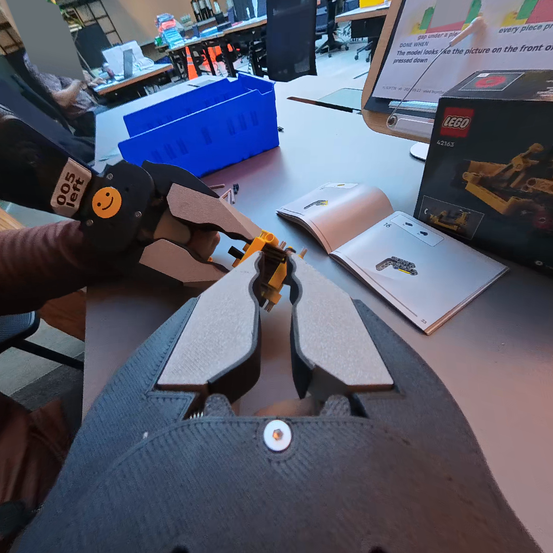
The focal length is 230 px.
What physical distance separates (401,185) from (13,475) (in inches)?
22.06

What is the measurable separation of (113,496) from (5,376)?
1882 mm

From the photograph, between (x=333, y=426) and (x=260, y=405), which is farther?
(x=260, y=405)

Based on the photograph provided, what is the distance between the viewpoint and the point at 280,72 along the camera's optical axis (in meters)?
1.45

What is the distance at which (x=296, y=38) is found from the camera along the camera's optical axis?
49.14 inches

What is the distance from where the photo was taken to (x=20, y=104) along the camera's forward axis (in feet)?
3.49

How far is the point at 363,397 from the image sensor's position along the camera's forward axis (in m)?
0.06

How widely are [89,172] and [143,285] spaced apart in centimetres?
14.8

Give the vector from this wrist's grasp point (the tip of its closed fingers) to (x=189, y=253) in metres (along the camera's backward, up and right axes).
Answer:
(-0.025, 0.003, -0.066)

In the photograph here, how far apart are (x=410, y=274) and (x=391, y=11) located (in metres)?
0.31

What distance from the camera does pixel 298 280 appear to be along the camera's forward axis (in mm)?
107

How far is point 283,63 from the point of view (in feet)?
4.56

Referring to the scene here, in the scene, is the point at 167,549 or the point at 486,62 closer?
the point at 167,549

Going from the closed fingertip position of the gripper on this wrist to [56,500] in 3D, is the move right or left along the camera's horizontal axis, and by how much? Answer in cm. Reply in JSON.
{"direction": "left", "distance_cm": 4.1}

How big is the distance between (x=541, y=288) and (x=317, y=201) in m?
0.22

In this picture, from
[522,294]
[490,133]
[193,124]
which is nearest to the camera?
[490,133]

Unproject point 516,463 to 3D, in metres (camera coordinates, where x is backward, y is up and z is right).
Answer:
(-0.130, -0.105, 0.134)

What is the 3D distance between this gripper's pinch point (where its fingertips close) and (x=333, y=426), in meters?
0.11

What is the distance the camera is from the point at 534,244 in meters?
0.18

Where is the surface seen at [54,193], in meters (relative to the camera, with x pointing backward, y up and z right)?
(-0.156, 0.056, -0.149)

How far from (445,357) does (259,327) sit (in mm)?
162

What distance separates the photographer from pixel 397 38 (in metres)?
0.27

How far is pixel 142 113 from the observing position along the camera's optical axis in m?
0.51

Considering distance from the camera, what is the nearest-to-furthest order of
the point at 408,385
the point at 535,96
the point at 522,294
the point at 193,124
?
the point at 408,385 < the point at 535,96 < the point at 522,294 < the point at 193,124

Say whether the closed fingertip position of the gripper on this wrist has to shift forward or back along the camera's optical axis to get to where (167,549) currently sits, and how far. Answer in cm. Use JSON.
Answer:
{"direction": "back", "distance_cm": 11.6}

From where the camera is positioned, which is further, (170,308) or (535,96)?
(170,308)

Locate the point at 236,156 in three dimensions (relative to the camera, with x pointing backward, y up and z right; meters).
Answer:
(-0.456, 0.235, -0.079)
